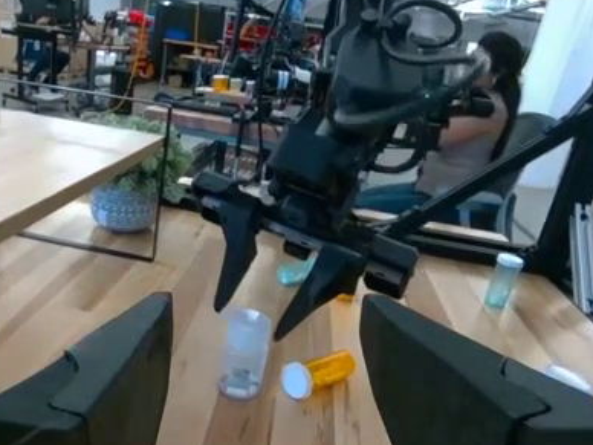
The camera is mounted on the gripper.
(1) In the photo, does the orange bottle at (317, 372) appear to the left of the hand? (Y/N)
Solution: N
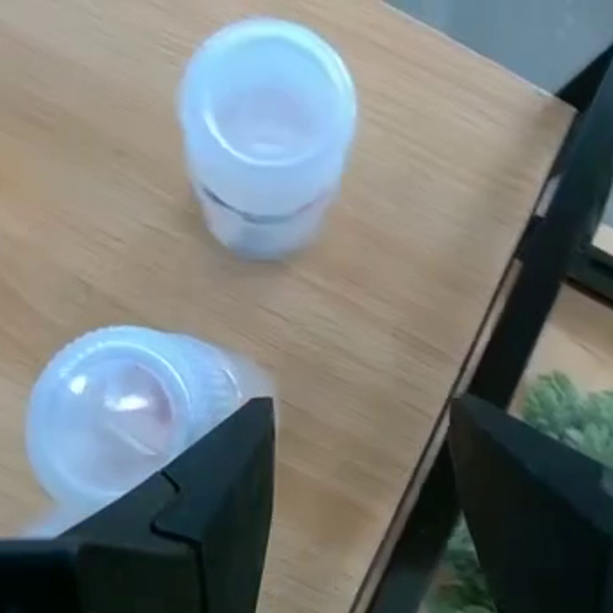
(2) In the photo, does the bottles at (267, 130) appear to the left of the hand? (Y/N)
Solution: Y
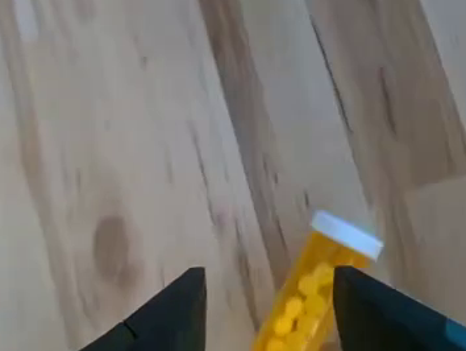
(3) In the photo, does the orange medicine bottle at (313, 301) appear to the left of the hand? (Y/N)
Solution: N
